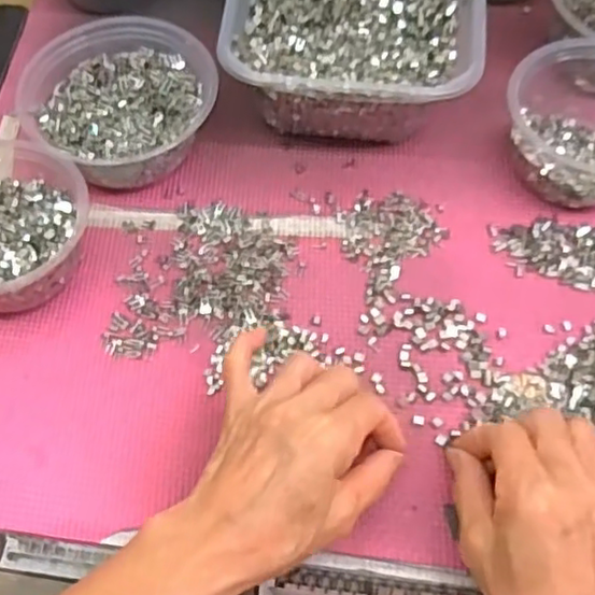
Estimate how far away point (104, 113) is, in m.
0.48
